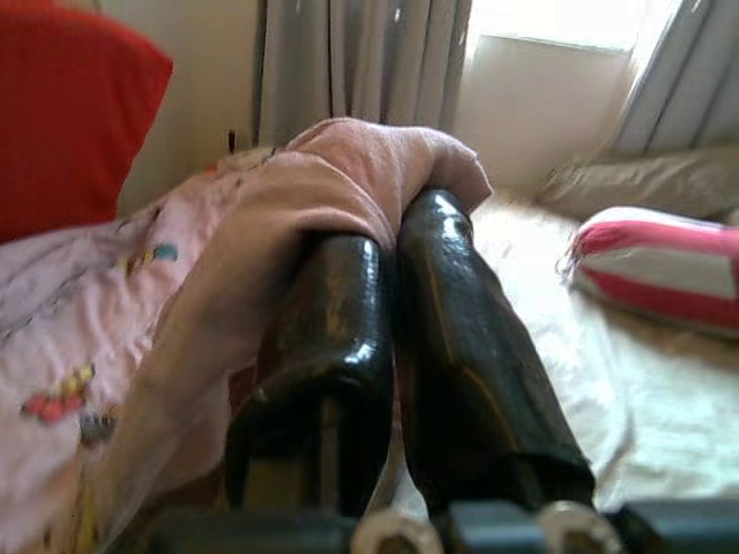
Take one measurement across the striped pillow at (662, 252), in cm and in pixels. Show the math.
True size ≈ 19.5 cm
Edge pixels: (650, 314), (670, 215)
Apparent size = √((670 - 650)² + (314 - 215)²) = 101 px
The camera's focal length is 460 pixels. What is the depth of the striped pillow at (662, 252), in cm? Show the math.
Depth = focal length · true size / apparent size = 460 · 19.5 / 101 = 88.8 cm
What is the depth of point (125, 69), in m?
0.832
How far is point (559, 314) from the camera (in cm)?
101.7
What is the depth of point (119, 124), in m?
0.860
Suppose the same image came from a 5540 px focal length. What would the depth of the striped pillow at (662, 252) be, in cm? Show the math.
Depth = focal length · true size / apparent size = 5540 · 19.5 / 101 = 1069.6 cm
